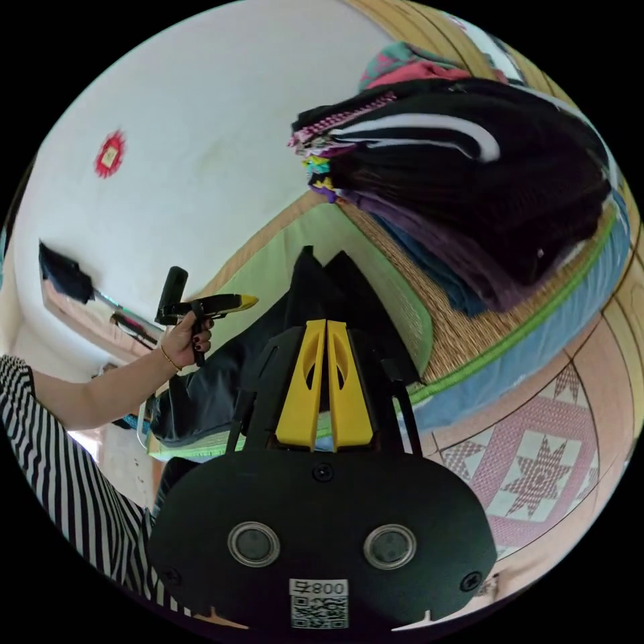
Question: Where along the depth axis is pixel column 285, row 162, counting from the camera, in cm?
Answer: 78.1 cm.

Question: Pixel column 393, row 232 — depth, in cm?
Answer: Estimated at 40.0 cm.

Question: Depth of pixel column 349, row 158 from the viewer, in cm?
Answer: The camera is 33.4 cm from pixel column 349, row 158.

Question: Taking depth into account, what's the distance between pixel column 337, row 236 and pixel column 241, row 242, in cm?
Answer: approx 84.1 cm

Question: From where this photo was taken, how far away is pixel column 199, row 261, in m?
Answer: Somewhere near 1.068 m.

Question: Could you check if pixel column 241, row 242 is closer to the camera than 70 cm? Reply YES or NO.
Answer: NO

